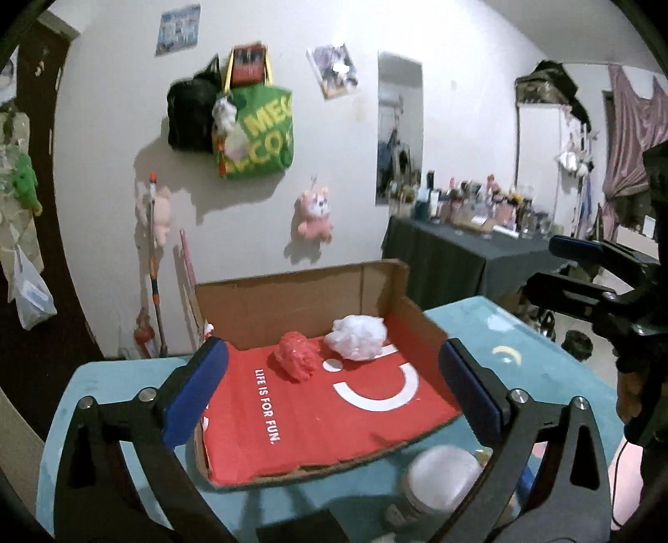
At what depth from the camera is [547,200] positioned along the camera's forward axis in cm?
136.0

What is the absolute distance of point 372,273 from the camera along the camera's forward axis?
45.3cm

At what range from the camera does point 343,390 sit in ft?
1.136

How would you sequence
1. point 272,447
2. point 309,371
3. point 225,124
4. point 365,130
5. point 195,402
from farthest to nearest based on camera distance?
point 365,130
point 225,124
point 309,371
point 272,447
point 195,402

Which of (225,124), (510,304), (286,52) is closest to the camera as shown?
(225,124)

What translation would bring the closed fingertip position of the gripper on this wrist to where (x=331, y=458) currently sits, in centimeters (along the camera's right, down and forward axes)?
(0.0, 19.0, 11.0)

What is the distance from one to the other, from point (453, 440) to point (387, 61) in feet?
5.025

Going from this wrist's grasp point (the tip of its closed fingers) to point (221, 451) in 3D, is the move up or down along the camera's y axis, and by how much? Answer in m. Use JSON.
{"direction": "down", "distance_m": 0.177}

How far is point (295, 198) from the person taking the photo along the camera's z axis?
1171 mm

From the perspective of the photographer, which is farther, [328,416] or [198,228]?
[198,228]

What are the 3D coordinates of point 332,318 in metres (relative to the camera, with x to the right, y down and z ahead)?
(0.002, 0.095, 0.462)

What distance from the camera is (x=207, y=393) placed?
0.275 ft

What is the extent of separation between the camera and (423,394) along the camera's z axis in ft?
1.098

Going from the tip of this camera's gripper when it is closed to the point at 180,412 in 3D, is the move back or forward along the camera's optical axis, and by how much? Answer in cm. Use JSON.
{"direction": "back", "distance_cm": 6.8}

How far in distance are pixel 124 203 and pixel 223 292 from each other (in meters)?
1.002

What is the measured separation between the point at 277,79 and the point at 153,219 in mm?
819

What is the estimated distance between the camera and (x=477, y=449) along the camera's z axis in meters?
0.233

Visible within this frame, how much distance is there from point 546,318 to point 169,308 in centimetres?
220.1

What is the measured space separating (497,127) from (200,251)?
2.084 metres

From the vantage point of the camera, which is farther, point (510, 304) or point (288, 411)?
point (510, 304)

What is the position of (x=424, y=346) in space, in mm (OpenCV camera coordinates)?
(157, 135, 404)

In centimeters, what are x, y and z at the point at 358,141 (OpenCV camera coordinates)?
(12.9, -61.2, 115.9)

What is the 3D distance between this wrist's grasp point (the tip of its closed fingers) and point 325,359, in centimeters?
30.6

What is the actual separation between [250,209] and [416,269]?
823mm

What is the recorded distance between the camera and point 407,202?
1.289 meters

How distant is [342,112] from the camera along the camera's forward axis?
1.077 metres
